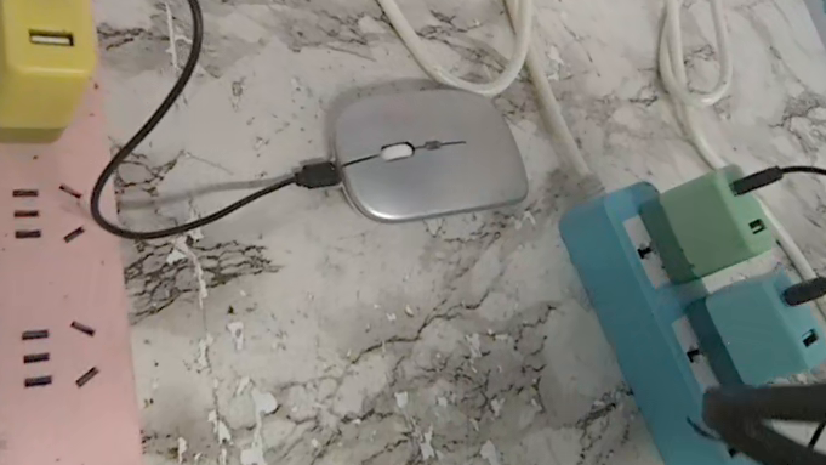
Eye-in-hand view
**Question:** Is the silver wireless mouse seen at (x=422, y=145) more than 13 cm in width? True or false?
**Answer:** False.

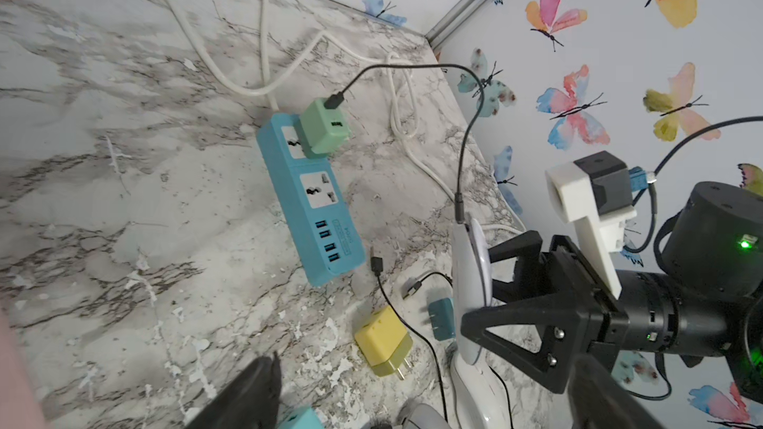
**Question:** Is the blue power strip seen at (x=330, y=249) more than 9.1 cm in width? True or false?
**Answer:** False.

